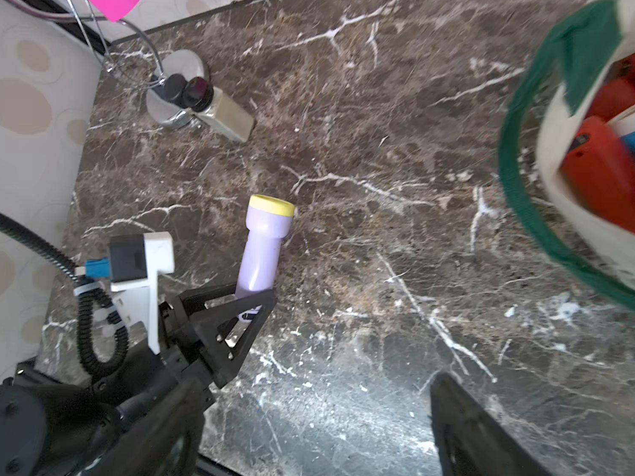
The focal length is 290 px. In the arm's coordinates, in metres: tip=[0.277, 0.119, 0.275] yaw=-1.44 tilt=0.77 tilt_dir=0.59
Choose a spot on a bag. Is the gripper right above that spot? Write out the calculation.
Bag: at (633, 5)
Where the gripper would land: (407, 324)
Gap right in the picture ≈ 0.140 m
Gap up in the picture ≈ 0.165 m
Picture right, in the arm's axes = (cos(yaw), sin(yaw)) = (cos(-1.44), sin(-1.44)) = (0.130, -0.991)
Picture up, in the arm's axes = (-sin(yaw), cos(yaw)) = (0.991, 0.130)
Move = gap right * picture right + gap up * picture up = 0.140 * (0.130, -0.991) + 0.165 * (0.991, 0.130) = (0.182, -0.117) m
New position = tip + move = (0.277, 0.119) + (0.182, -0.117) = (0.459, 0.002) m
Length of the move = sqrt(0.182^2 + (-0.117)^2) = 0.216 m
Lined up (within 0.02 m)? 0.216 >= 0.02, so no
